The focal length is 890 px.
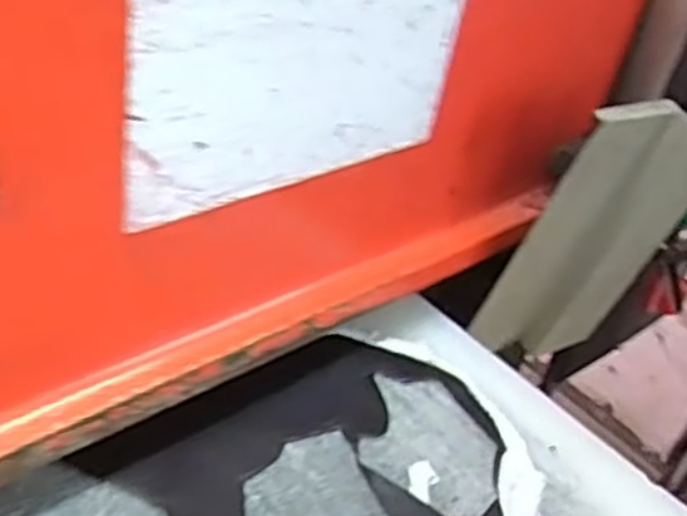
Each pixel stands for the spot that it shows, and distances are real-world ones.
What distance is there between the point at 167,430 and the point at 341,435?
12.1 cm

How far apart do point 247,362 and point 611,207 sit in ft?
1.123

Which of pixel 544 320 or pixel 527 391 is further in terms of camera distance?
pixel 544 320

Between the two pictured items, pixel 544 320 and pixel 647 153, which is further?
pixel 544 320

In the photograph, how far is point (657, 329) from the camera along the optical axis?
188.7 centimetres

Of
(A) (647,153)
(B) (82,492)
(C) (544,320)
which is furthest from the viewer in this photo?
(C) (544,320)

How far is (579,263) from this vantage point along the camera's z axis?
31.60 inches

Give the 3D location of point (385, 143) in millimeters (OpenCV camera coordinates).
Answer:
(30, -77, 611)

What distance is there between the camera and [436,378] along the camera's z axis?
699mm

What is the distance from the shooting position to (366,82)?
0.565m

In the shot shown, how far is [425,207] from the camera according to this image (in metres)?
0.682

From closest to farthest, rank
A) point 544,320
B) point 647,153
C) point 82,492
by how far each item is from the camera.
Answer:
point 82,492 < point 647,153 < point 544,320

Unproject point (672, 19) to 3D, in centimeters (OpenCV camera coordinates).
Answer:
(29.4, -21.2, 78.5)

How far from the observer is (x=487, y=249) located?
0.737m

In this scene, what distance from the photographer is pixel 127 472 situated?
57.6 centimetres

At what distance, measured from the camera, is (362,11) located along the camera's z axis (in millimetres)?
525

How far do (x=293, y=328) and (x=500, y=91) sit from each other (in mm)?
238

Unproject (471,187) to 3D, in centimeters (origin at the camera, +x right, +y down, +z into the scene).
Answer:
(10.4, -5.5, 70.8)

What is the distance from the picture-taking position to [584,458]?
0.654 metres

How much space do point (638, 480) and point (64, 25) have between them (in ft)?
1.616

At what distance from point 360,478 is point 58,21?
35.0 cm

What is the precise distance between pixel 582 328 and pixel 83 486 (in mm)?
541

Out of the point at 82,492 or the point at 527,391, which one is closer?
the point at 82,492
